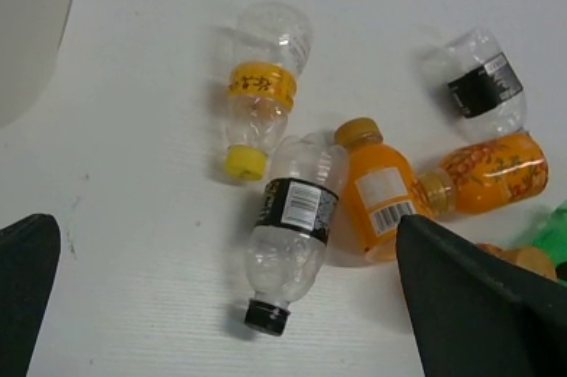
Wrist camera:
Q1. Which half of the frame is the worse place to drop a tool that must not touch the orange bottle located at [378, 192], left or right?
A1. right

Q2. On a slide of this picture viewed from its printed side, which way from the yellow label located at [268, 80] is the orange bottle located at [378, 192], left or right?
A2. right

